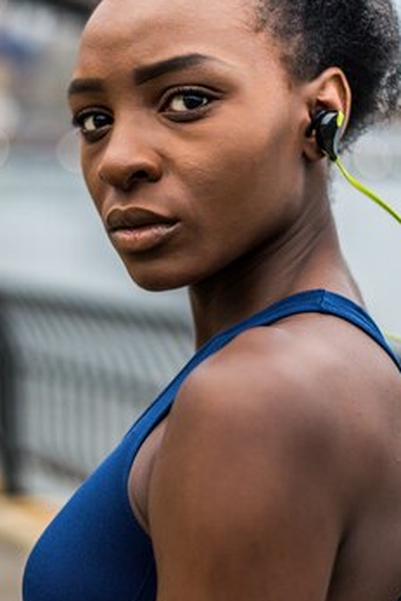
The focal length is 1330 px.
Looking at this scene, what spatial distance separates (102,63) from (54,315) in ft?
14.6

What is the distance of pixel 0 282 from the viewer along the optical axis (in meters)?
6.57

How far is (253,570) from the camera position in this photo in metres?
0.83

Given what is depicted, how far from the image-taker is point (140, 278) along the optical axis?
1.00 m

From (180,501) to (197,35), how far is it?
330mm

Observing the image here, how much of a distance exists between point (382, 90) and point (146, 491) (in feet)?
1.37

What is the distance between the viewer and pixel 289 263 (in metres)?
1.03

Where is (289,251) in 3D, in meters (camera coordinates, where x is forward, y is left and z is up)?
(1.03, -0.07, 0.04)

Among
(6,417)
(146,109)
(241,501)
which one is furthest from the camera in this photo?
(6,417)

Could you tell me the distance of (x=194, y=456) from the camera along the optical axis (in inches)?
32.9

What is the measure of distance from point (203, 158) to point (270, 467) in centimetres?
24

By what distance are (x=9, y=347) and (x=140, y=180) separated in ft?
14.9

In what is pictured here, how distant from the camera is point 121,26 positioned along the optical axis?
97cm

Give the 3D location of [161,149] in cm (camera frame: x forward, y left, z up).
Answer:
(95, 3, 11)

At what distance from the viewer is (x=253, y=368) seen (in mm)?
850

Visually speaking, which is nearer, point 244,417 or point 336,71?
point 244,417

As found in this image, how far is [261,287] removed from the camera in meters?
1.03

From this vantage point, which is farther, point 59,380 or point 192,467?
point 59,380

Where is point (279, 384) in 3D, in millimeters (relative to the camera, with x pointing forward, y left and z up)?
(842, -49, -53)

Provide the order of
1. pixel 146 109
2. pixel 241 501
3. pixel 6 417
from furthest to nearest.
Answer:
1. pixel 6 417
2. pixel 146 109
3. pixel 241 501

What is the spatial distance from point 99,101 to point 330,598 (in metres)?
0.40

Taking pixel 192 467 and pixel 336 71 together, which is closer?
pixel 192 467

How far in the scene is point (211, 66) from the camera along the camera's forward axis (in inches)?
36.9
